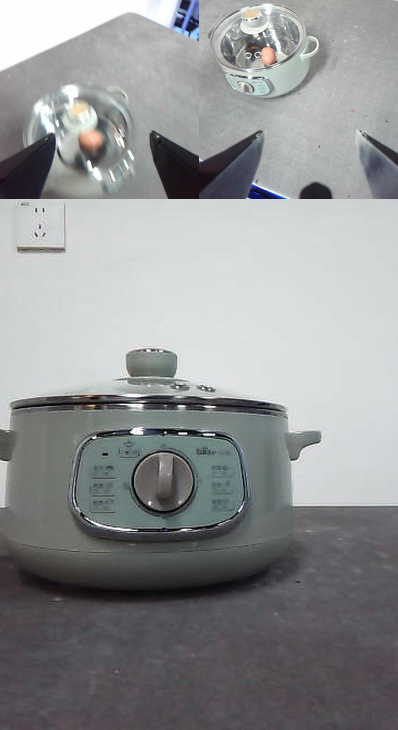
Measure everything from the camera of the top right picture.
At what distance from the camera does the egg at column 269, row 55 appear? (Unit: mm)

approx. 514 mm

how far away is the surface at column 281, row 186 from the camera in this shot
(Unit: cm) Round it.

approx. 42 cm

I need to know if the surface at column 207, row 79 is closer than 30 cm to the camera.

no

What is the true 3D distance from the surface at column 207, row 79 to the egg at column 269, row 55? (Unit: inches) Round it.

approx. 9 in

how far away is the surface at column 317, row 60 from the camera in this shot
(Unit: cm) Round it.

approx. 59 cm

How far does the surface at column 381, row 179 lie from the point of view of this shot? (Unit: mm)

approx. 95 mm

